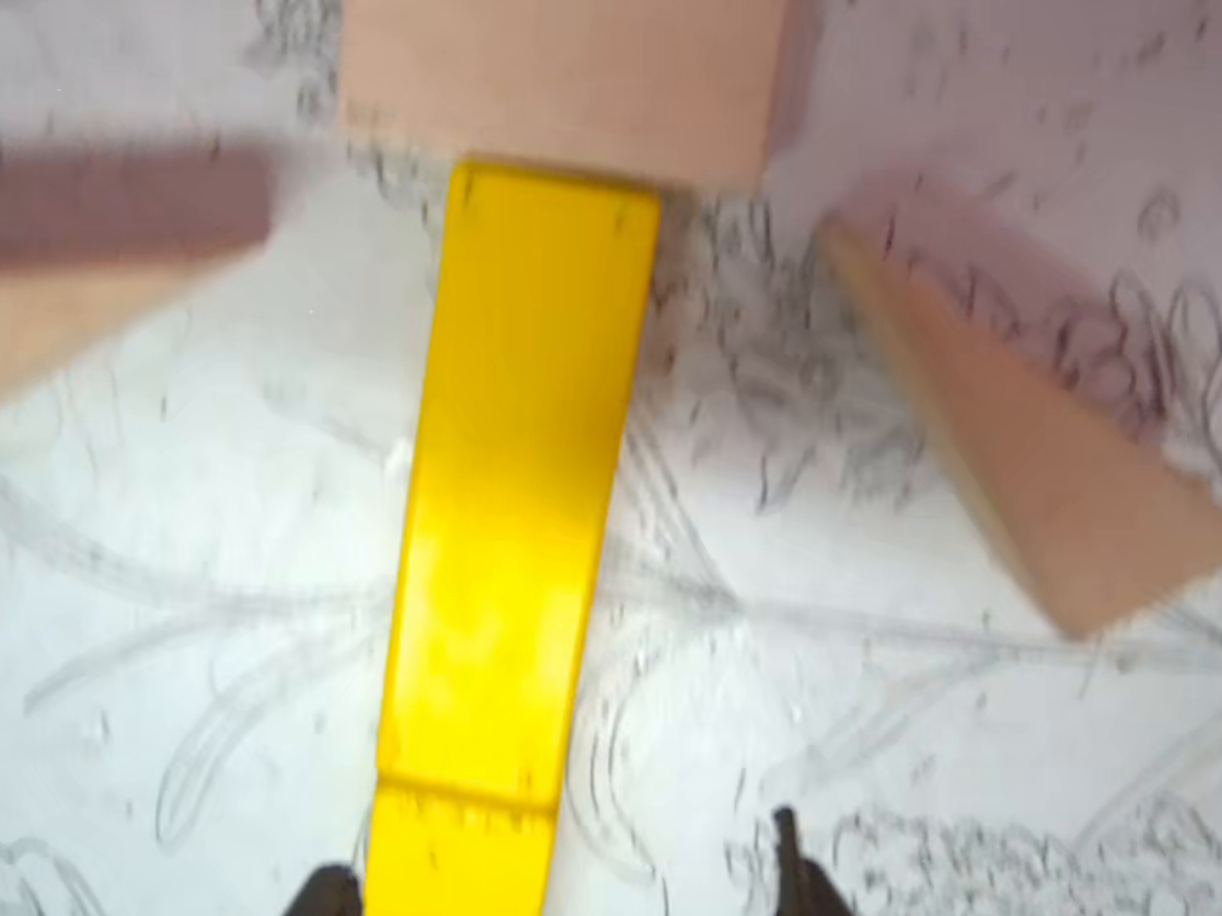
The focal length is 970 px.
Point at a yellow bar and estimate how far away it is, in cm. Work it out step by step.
Location: (542, 235)
Edges: (384, 702), (569, 729)
Size in pixels = √((569 - 384)² + (729 - 702)²) = 187 px
Physical size ≈ 2.9 cm
Depth = focal length · physical size / size in pixels = 970 · 2.9 / 187 = 15.0 cm
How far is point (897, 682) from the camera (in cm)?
16.3
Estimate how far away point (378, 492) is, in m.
0.162
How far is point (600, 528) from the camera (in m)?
0.146
